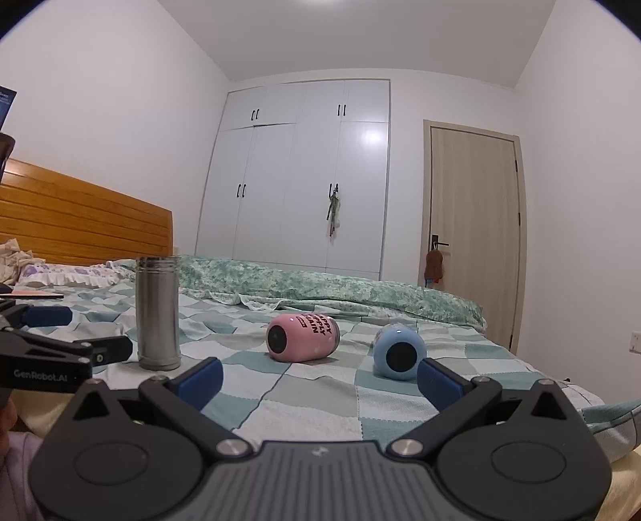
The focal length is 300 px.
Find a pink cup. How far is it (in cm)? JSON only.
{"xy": [305, 337], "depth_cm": 46.6}
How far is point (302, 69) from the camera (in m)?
2.479
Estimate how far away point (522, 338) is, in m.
2.013
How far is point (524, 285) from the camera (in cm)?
203.9
